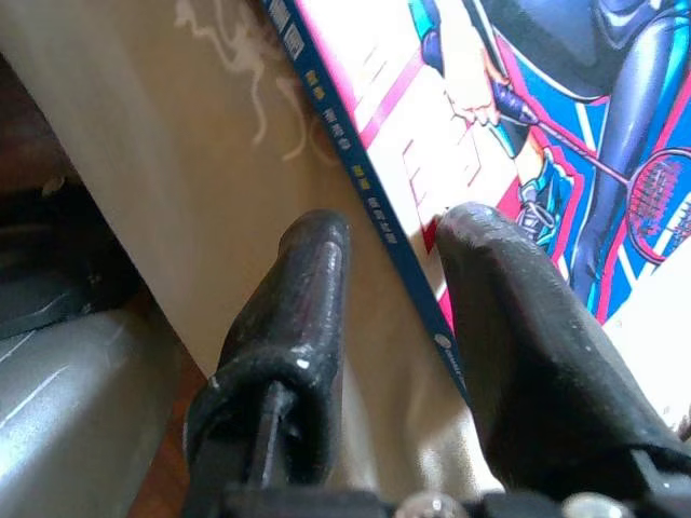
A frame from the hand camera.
Question: How far from the camera would you say the spot at pixel column 368, row 266 is? Reply in plain English.
Answer: In this image, the depth of the spot at pixel column 368, row 266 is roughly 4.4 in.

Question: Estimate how far from the lens the spot at pixel column 333, row 180 is. Reply in plain English.
Answer: Measured from the camera, the spot at pixel column 333, row 180 is 4.1 in away.

Question: Need to know if the spot at pixel column 675, row 133 is further from the camera than the spot at pixel column 300, row 58. Answer yes or no.
Answer: Yes.

Question: For the log: distance between the spot at pixel column 368, row 266 and the spot at pixel column 121, row 203? Reply in plain English.
Answer: The estimated distance from the spot at pixel column 121, row 203 to the spot at pixel column 368, row 266 is 2.8 in.

